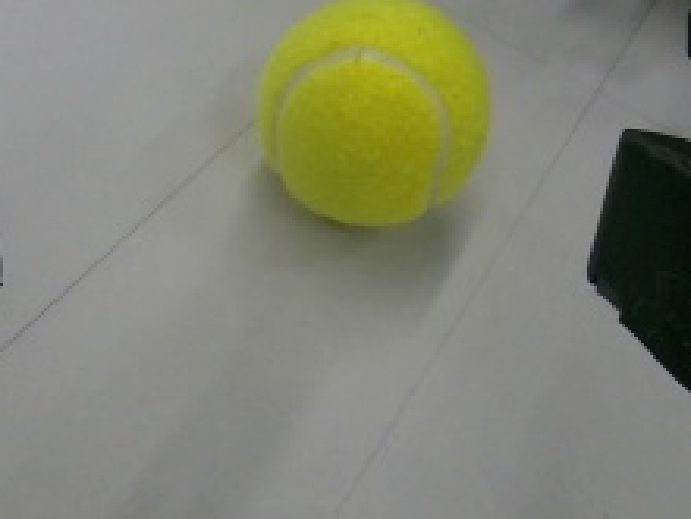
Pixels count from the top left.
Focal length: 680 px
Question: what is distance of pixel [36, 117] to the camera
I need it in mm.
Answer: About 208 millimeters

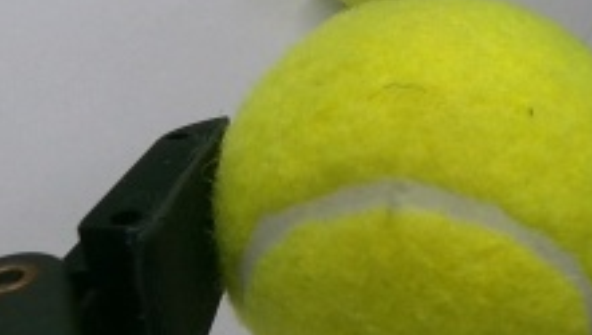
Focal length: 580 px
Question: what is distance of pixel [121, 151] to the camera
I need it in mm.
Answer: About 235 millimeters

